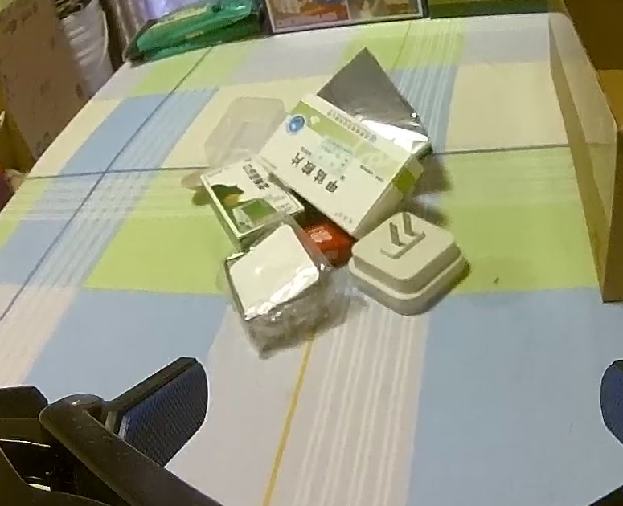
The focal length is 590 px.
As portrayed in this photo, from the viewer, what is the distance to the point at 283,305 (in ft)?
1.274

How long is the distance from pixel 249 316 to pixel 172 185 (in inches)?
9.70

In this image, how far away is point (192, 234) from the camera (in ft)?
1.709

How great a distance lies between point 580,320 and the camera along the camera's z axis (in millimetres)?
354

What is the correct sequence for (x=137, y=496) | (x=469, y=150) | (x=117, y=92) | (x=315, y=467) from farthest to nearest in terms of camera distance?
(x=117, y=92), (x=469, y=150), (x=315, y=467), (x=137, y=496)

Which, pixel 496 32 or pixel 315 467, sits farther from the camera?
pixel 496 32

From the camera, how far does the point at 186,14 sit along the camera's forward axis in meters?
0.831

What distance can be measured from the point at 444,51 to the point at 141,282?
440 millimetres

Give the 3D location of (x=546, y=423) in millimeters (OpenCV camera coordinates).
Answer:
(127, 97, 308)

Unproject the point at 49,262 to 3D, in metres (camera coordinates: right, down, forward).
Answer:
(-0.252, 0.011, 0.540)

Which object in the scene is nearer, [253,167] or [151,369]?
[151,369]

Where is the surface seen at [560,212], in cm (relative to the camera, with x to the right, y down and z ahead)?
(19.0, -3.0, 43.4)

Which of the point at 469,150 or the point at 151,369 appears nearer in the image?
the point at 151,369

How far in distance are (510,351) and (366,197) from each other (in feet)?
0.489

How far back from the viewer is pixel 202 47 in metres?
0.845

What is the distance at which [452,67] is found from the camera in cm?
64.3

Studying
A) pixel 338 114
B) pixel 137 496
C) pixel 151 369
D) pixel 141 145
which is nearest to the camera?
pixel 137 496

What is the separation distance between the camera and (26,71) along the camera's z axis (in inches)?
52.72

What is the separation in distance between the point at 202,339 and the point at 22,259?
0.252 meters

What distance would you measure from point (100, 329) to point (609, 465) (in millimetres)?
369

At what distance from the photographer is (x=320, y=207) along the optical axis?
1.457ft

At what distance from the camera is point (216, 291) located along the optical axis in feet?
1.501

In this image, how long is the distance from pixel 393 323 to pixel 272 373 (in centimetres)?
8.6
